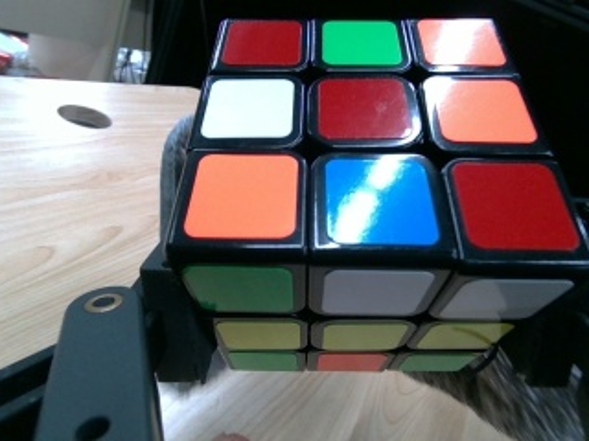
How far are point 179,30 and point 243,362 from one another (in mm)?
1432

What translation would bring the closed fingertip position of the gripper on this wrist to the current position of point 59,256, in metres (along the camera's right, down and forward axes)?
(-0.156, 0.016, 0.133)

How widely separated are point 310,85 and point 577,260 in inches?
2.24

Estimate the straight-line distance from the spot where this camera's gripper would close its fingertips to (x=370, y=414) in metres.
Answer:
0.18

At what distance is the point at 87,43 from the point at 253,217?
186.8 centimetres

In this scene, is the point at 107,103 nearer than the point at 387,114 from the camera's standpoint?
No

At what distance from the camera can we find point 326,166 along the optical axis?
6.9cm

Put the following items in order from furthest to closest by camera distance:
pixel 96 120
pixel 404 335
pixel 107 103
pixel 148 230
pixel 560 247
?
pixel 107 103 > pixel 96 120 > pixel 148 230 > pixel 404 335 > pixel 560 247

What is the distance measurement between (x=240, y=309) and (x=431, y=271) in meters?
0.04

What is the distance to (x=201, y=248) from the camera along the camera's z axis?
0.06 metres

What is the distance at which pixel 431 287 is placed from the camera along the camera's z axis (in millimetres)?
66

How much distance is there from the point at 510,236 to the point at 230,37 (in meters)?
0.07

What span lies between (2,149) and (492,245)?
0.36 meters

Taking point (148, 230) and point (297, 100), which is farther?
point (148, 230)

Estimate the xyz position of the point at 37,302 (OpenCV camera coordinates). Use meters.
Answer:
(-0.136, 0.044, 0.214)

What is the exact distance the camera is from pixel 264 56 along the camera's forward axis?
0.08 meters

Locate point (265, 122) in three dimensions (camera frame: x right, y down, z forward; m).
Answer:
(-0.005, -0.018, 0.075)

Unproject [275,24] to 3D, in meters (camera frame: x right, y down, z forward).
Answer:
(-0.004, -0.044, 0.089)

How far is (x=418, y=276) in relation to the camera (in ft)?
0.21

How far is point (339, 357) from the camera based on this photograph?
9.7 cm

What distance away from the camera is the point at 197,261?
0.06 m

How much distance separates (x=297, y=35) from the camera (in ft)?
0.28

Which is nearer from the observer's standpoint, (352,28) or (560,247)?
(560,247)

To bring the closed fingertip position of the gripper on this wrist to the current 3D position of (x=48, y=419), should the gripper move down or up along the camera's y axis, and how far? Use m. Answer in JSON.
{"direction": "down", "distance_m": 0.018}

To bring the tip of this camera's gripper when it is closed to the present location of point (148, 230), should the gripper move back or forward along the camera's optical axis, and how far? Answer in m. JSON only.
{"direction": "forward", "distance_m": 0.188}

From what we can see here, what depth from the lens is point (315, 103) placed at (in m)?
0.08

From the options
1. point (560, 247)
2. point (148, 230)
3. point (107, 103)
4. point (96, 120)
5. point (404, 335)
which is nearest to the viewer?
point (560, 247)
